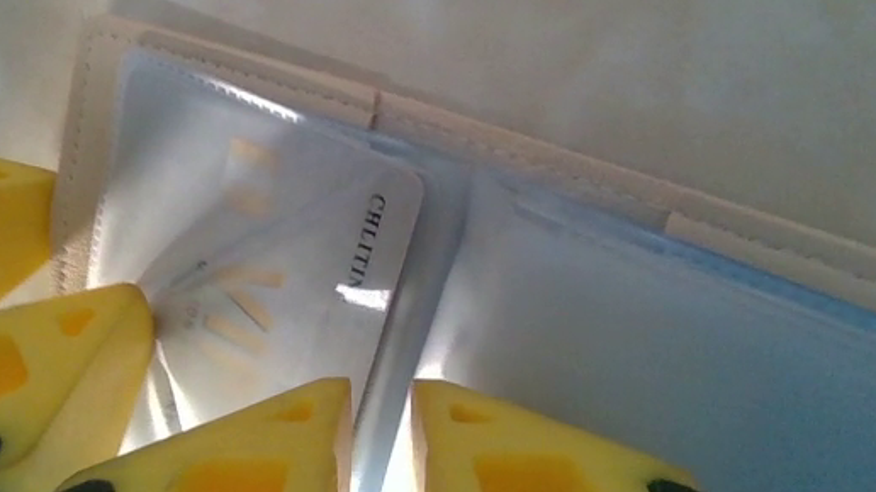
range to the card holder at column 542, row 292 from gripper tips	3 centimetres
